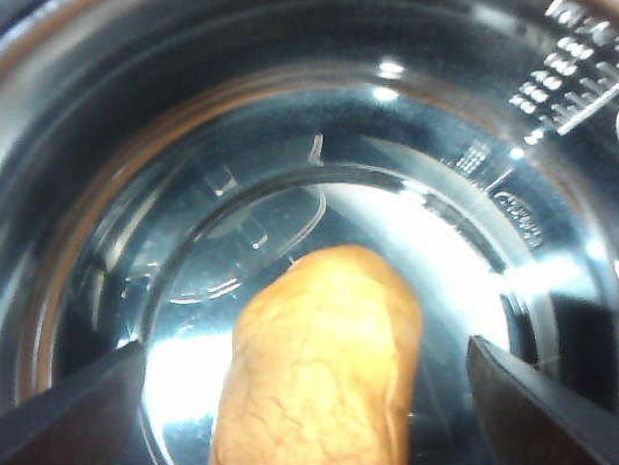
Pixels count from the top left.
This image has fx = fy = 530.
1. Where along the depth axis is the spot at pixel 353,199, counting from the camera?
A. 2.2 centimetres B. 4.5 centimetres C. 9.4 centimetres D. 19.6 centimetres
D
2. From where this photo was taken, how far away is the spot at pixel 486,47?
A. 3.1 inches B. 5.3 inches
B
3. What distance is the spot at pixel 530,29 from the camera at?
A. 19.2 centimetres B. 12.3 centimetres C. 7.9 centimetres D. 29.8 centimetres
B
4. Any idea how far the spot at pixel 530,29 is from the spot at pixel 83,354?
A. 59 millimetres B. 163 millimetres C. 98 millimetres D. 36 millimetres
B
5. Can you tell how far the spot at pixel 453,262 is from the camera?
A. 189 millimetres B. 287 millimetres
A
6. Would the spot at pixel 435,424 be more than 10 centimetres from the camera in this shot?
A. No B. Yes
B
